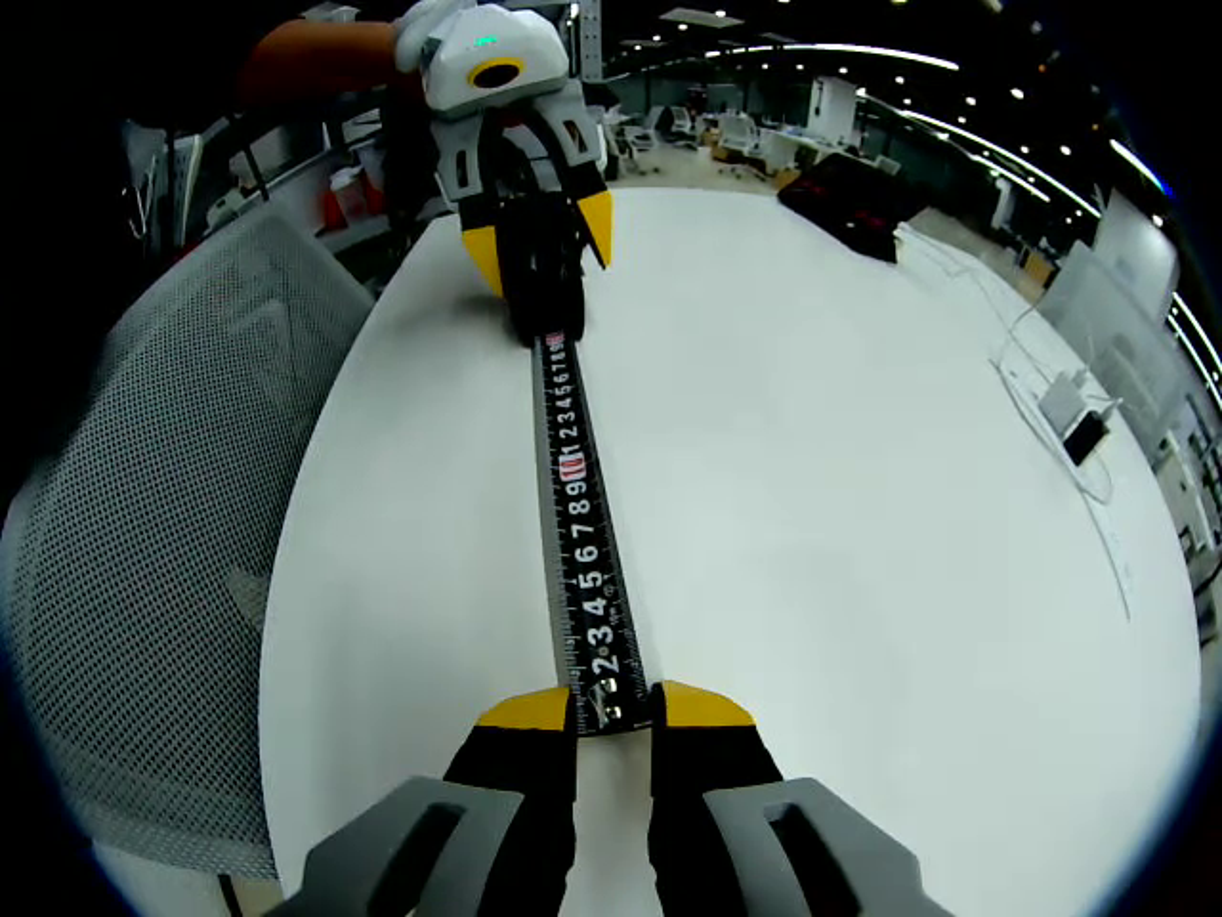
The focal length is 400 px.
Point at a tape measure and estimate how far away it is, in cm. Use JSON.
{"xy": [587, 597], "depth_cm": 13.6}
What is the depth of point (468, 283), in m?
0.295
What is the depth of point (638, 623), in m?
0.141
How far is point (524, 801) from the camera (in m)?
0.052
